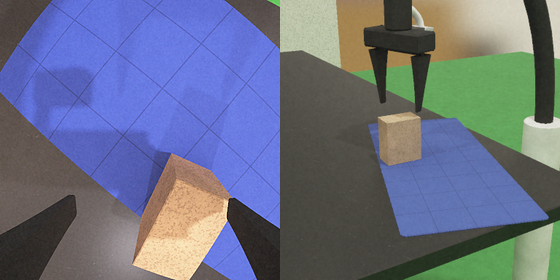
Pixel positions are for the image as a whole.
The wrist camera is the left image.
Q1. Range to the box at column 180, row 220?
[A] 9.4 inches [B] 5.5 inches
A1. B

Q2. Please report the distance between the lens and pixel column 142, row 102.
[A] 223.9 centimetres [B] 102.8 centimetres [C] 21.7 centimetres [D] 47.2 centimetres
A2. C

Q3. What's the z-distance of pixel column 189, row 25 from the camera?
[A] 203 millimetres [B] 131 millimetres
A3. A

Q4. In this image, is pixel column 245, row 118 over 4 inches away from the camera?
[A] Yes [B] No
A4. A

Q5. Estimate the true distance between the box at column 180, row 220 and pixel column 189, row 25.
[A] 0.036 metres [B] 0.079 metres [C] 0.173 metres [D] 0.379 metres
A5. C

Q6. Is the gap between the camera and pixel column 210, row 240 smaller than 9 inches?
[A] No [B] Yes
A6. B

